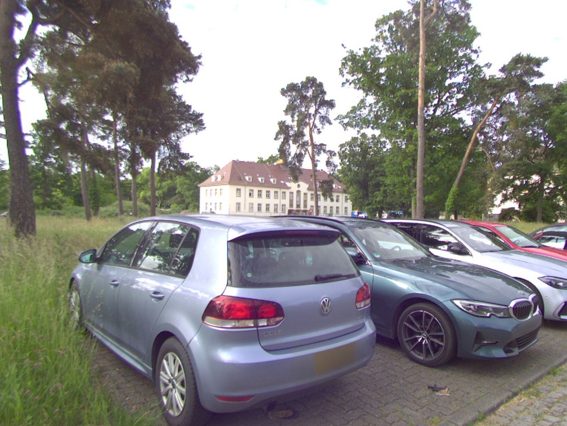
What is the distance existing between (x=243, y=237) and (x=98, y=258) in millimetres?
2272

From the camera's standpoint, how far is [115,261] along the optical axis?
13.8 feet

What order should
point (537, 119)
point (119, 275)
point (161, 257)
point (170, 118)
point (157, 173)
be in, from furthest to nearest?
1. point (537, 119)
2. point (157, 173)
3. point (170, 118)
4. point (119, 275)
5. point (161, 257)

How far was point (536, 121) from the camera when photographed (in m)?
53.7

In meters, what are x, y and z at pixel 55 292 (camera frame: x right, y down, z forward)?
(-3.01, 1.01, 5.51)

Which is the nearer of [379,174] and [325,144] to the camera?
[325,144]

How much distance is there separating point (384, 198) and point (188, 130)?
131 feet

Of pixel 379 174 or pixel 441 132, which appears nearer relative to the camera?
pixel 441 132

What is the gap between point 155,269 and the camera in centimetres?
341

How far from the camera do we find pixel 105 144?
744cm

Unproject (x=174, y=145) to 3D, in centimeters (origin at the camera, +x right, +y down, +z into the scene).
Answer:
(-1298, -771, 4946)

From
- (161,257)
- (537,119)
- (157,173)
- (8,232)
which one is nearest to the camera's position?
(161,257)

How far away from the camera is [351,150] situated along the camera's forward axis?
253ft

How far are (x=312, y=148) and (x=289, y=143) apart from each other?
3.48m

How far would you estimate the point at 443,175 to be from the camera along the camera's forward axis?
53.7 meters

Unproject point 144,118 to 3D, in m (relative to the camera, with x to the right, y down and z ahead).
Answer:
(-2.71, -1.77, 8.09)

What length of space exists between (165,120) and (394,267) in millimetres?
5644

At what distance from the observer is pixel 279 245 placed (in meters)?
3.01

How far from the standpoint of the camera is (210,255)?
292 cm

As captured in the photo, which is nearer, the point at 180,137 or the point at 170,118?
the point at 170,118

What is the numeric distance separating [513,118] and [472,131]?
4.76 meters

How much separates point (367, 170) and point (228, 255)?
75.6 m

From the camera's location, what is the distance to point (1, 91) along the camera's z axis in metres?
5.79
